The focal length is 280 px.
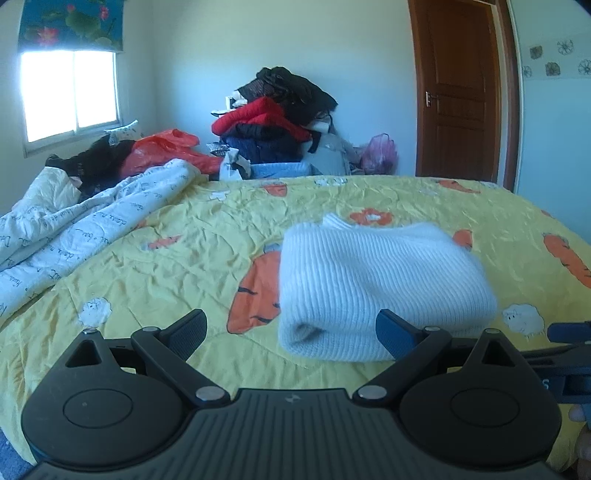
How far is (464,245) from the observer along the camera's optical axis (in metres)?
0.43

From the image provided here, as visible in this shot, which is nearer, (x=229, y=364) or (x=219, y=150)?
(x=229, y=364)

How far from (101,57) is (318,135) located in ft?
7.21

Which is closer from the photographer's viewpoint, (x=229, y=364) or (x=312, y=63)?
(x=229, y=364)

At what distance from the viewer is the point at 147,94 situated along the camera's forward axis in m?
2.34

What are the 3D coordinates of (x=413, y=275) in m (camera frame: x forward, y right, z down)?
(0.260, 0.123, 0.029)

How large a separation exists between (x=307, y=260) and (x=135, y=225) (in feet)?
1.58

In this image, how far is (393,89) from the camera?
2064 millimetres

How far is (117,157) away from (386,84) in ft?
7.20

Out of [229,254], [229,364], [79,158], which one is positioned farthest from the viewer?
[79,158]

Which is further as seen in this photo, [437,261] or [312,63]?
[312,63]

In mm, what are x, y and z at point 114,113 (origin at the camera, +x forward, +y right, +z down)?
(2002, -1689, -1264)

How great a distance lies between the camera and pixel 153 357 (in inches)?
2.86

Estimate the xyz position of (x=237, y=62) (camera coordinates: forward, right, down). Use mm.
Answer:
(2180, -527, -1761)

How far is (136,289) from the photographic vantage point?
363 mm

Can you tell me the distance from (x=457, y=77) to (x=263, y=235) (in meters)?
2.54

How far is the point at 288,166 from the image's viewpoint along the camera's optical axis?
1064 millimetres

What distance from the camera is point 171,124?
258.5cm

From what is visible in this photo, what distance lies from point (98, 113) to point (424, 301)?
275.2cm

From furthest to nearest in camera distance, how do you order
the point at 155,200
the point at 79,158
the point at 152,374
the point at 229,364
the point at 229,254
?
the point at 79,158 → the point at 155,200 → the point at 229,254 → the point at 229,364 → the point at 152,374

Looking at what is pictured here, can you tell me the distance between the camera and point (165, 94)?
2.43 m

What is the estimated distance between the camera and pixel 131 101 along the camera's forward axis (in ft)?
7.05

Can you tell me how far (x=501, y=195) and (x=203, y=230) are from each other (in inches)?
33.61
